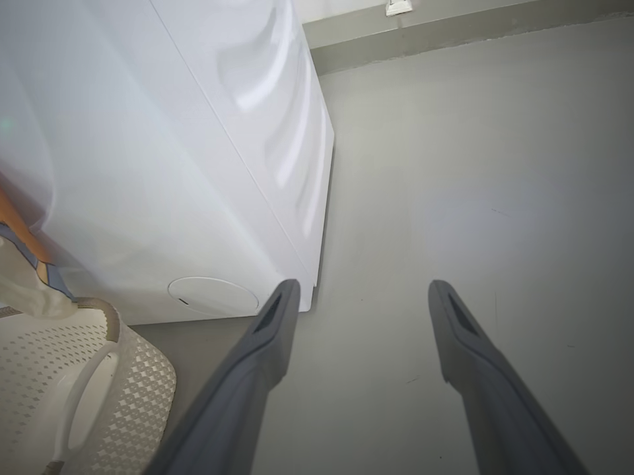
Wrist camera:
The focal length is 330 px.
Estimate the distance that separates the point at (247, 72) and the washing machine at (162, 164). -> 13.7 cm.
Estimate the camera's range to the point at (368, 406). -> 33.8 cm.
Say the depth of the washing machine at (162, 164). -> 24.0 cm.
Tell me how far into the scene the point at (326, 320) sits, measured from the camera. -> 41.7 cm.
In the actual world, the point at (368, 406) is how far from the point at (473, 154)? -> 41.2 cm.
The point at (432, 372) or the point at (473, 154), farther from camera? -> The point at (473, 154).
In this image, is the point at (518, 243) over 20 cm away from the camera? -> Yes.
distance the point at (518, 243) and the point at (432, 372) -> 19.8 cm.
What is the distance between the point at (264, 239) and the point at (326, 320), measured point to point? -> 15.8 cm.
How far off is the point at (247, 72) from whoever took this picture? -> 31.6 cm.
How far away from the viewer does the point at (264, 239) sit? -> 31.8 cm.
